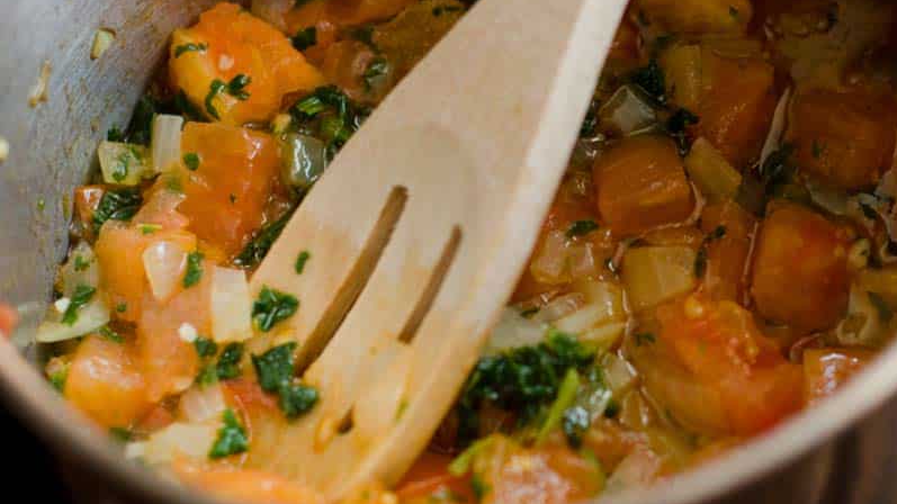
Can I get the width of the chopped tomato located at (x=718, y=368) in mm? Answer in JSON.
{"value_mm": 21}

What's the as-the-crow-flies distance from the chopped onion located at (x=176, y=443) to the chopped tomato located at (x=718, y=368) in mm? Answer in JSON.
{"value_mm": 86}

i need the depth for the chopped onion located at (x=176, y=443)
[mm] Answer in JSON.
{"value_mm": 319}

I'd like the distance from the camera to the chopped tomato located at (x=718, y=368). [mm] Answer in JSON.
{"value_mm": 324}

